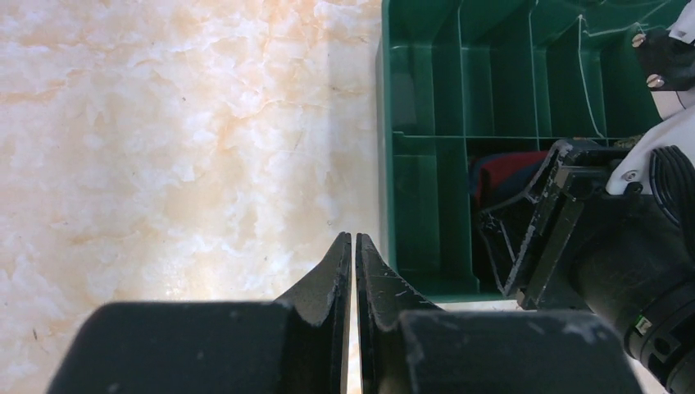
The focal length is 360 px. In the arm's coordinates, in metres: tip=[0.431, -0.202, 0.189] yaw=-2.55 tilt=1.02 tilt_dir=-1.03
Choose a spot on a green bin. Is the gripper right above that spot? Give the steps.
Green bin: pixel (510, 75)
Going straight down, the gripper lands at: (338, 247)
Error right in the image ≈ 0.155 m
Error up in the image ≈ 0.156 m
Image right, in the arm's axes = (cos(yaw), sin(yaw)) = (cos(-2.55), sin(-2.55)) = (-0.830, -0.558)
Image up, in the arm's axes = (-sin(yaw), cos(yaw)) = (0.558, -0.830)
Move = error right · image right + error up · image up = 0.155 · (-0.830, -0.558) + 0.156 · (0.558, -0.830) = (-0.042, -0.216) m
Target = tip + move = (0.431, -0.202) + (-0.042, -0.216) = (0.389, -0.418) m
Distance to move = √((-0.042)² + (-0.216)²) = 0.220 m
Lined up (within 0.02 m)? 0.220 ≥ 0.02, so no
